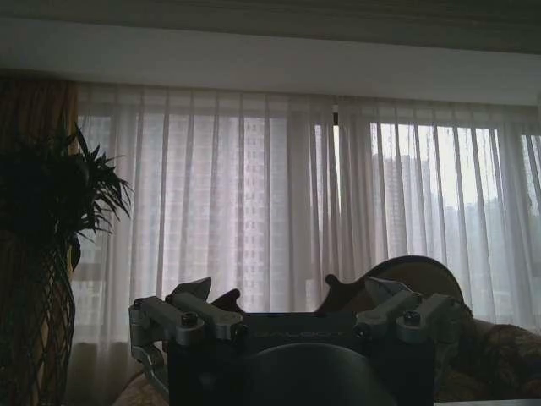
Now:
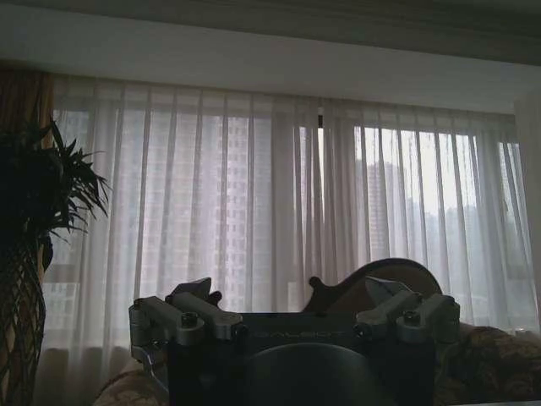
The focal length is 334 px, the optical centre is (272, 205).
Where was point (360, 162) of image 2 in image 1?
[376, 159]
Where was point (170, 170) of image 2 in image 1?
[188, 171]
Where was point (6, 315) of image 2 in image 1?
[40, 311]
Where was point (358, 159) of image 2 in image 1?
[375, 156]
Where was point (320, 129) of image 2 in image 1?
[336, 127]
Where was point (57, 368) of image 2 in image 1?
[86, 361]
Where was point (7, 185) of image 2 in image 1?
[38, 190]
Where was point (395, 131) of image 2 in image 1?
[412, 127]
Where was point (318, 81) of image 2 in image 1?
[332, 80]
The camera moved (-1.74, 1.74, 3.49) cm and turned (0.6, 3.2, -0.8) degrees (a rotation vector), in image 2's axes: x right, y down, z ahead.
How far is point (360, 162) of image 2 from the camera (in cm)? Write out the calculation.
In image 1: (376, 159)
Lens distortion: small
Without the rotation = (376, 159) rotated by (-0.6, -3.2, 0.8) degrees = (356, 165)
Parallax in x = 356 - 360 = -4 px, too small to triangulate
Depth ≈ 262.9 cm
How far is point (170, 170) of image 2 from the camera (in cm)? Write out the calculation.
In image 1: (188, 171)
Lens distortion: small
Without the rotation = (188, 171) rotated by (-0.6, -3.2, 0.8) degrees = (168, 173)
Parallax in y = 173 - 170 = 3 px, too small to triangulate
Depth ≈ 232.6 cm
